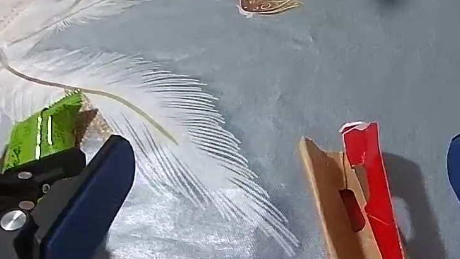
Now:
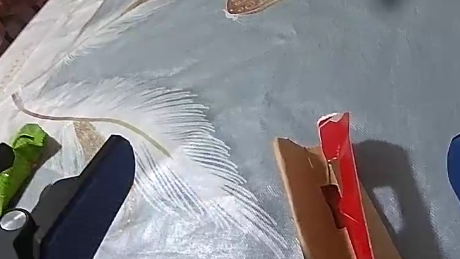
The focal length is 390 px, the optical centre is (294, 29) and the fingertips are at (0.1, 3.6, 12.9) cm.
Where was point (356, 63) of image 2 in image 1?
[370, 78]
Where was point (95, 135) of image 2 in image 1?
[89, 107]
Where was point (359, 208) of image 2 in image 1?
[389, 212]
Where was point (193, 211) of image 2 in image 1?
[197, 199]
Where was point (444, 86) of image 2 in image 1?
[454, 112]
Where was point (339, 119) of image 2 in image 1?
[365, 128]
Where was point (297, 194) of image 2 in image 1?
[322, 195]
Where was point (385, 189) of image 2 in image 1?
[398, 200]
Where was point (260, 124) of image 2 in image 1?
[273, 123]
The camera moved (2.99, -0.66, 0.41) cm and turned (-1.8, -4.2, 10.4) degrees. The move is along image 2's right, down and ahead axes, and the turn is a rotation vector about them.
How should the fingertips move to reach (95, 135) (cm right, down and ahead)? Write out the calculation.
Same point in image 1: (89, 107)
Lens distortion: too large to triangulate
Depth ≈ 24.6 cm
Right of the camera ≈ -14.2 cm
Down from the camera ≈ 7.5 cm
Offset = (right, down, depth) − fingertips = (-14.2, 7.5, 24.6) − (0.1, 3.6, 12.9) = (-14.3, 3.9, 11.7) cm
Between the fingers? no
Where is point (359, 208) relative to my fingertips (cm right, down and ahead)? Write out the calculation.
Same point in image 1: (389, 212)
Lens distortion: too large to triangulate
Depth ≈ 11.6 cm
Right of the camera ≈ 2.1 cm
Down from the camera ≈ 5.8 cm
Offset = (right, down, depth) − fingertips = (2.1, 5.8, 11.6) − (0.1, 3.6, 12.9) = (2.0, 2.2, -1.3) cm
Between the fingers? maybe
